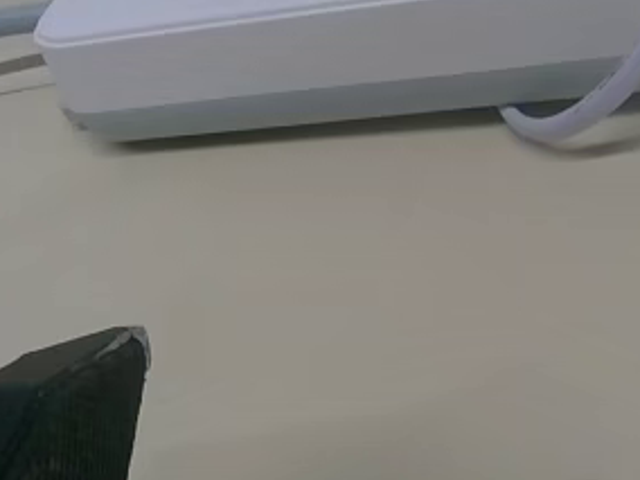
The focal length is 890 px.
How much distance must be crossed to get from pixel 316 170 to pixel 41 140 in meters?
0.07

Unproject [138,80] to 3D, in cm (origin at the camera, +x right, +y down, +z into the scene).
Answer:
(-3.7, -3.3, 18.8)

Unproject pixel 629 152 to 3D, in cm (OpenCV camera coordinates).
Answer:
(5.7, -1.6, 16.2)

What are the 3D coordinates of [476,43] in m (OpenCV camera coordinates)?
(0.030, -0.037, 0.167)

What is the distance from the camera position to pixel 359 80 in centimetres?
17.8

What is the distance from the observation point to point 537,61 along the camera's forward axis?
167 millimetres

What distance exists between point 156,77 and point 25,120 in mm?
54

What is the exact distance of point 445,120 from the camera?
0.18 m

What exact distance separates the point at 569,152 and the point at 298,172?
0.05 m

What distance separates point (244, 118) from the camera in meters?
0.19

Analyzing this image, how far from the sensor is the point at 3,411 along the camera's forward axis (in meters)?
0.07

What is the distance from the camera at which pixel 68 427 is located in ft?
0.26

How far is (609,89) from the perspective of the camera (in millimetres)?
153

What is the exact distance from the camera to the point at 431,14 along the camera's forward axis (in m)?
0.17

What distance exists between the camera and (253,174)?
0.612ft
